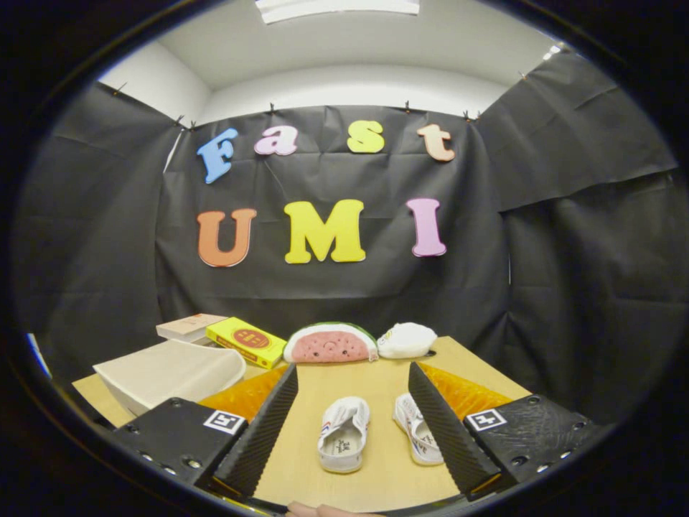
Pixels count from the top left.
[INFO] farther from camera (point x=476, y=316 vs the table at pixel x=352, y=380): point x=476, y=316
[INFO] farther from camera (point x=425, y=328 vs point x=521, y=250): point x=521, y=250
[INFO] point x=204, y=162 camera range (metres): 1.065
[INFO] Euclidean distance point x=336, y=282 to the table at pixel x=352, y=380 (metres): 0.537
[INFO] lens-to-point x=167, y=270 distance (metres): 0.974
